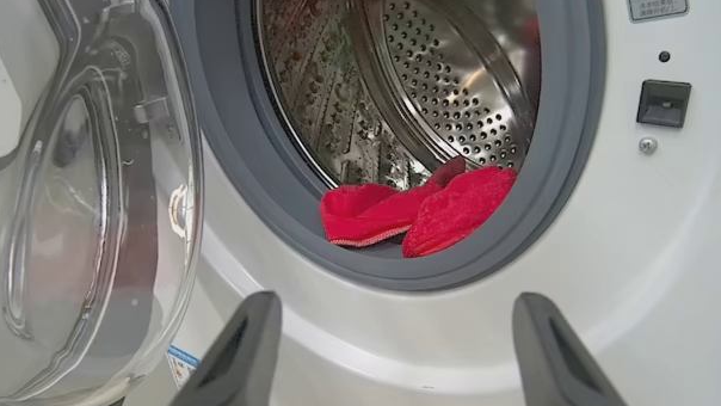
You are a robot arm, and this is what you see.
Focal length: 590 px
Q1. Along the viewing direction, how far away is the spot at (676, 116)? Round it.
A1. Close to 29 centimeters.

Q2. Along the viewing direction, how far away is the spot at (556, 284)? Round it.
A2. Close to 36 centimeters.

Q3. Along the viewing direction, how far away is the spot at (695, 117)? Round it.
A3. Close to 28 centimeters.

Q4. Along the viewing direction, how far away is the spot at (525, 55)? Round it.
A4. Close to 68 centimeters.

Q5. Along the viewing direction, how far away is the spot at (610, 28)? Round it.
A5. Close to 29 centimeters.

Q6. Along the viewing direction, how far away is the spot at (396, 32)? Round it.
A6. Close to 77 centimeters.

